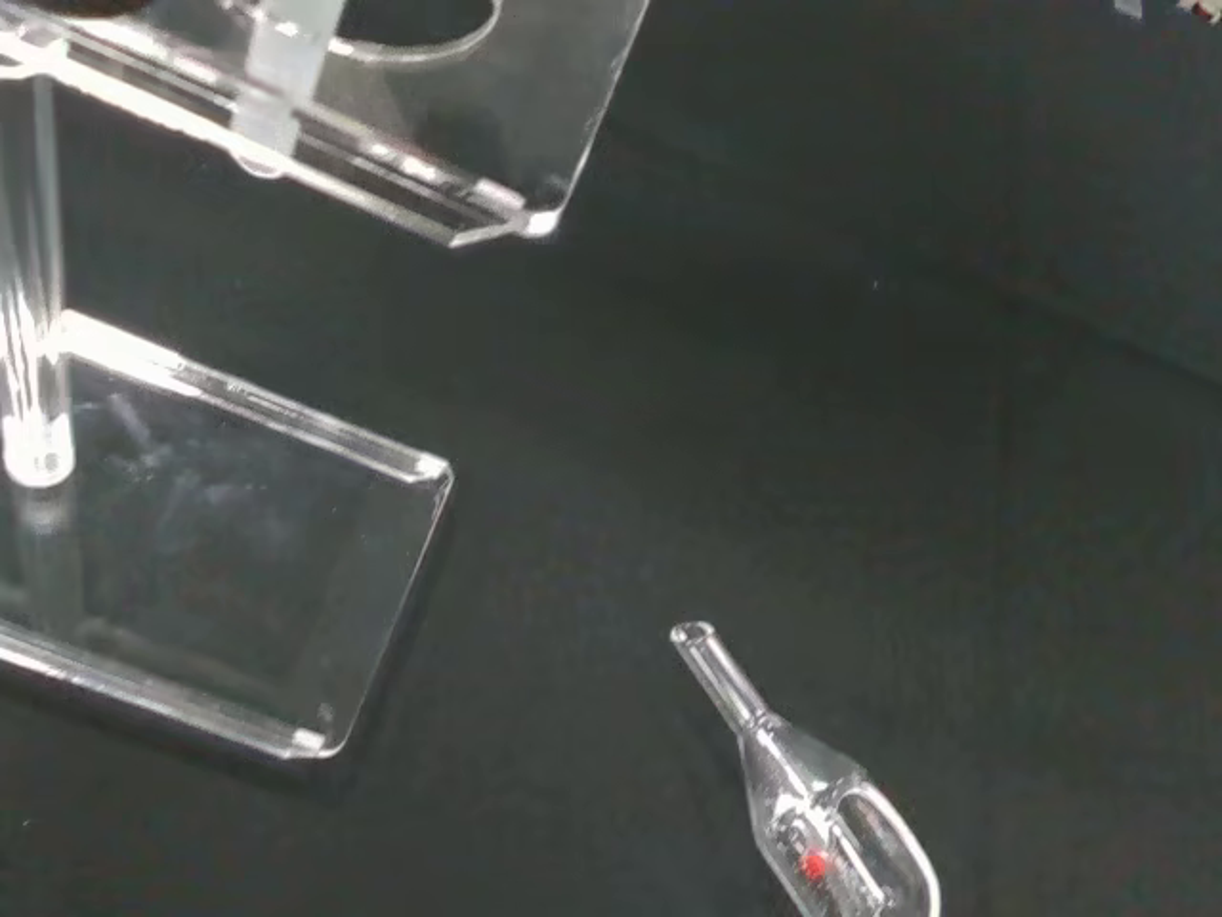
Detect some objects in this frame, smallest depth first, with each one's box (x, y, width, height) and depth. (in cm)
1. clear glass tube: [0, 76, 74, 411]; 29.2 cm
2. clear acrylic rack: [0, 0, 647, 758]; 31.2 cm
3. clear glass flask: [670, 623, 271, 294]; 31.6 cm

